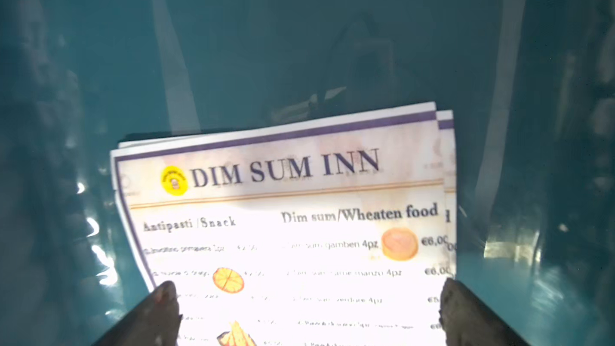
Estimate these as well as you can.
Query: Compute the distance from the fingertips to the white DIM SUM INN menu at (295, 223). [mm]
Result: Looks like 32 mm.
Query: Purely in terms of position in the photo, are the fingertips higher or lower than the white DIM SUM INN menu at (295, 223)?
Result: In the photo, the fingertips appear lower than the white DIM SUM INN menu at (295, 223).
